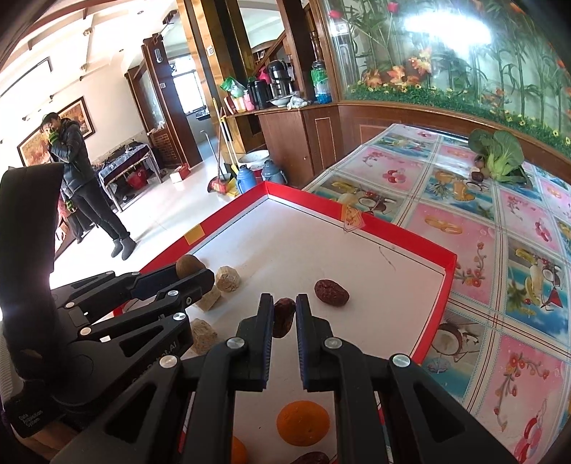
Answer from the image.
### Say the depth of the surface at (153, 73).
Its depth is about 220 centimetres.

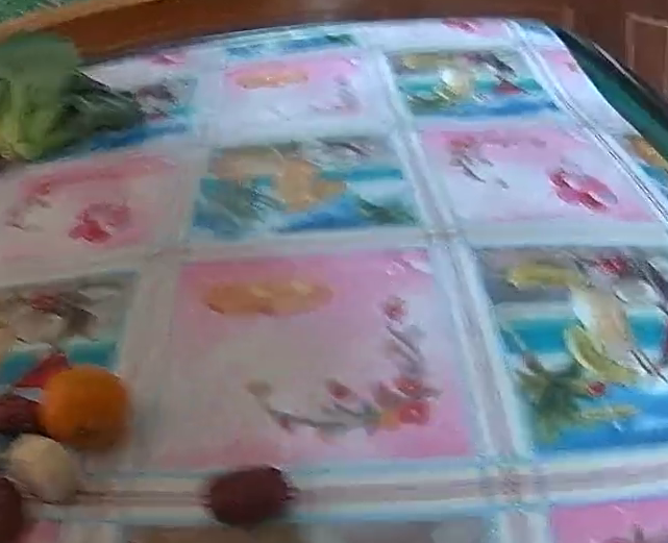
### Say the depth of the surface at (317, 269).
Its depth is about 30 centimetres.

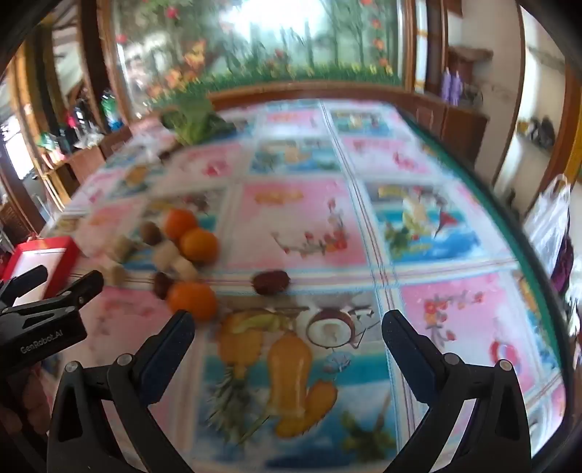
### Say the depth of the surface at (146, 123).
Its depth is about 104 centimetres.

